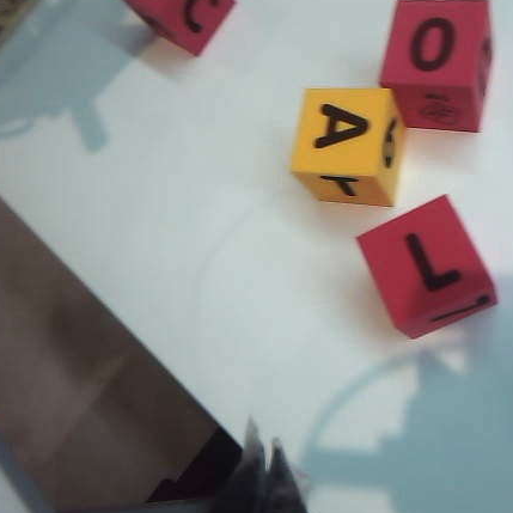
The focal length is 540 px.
[request] To keep a tool well away from the yellow block at (347, 158), on which side of the red cube at (182, 0) should it wait, left or right in the image?
Options: right | left
[reply] left
[request] From the camera's view, the space between the yellow block at (347, 158) and the red cube at (182, 0) lies on which side of the red cube at (182, 0), left or right?
Options: right | left
[reply] right
[request] After mirroring the image left-to-right, is the pinkish-red block at (437, 65) on the right or left side?
Options: right | left
[reply] left
[request] Would a small rightward shift of the gripper, as seen by the wrist camera, take it away from or toward the pinkish-red block at (437, 65)?
Options: toward | away from
[reply] toward
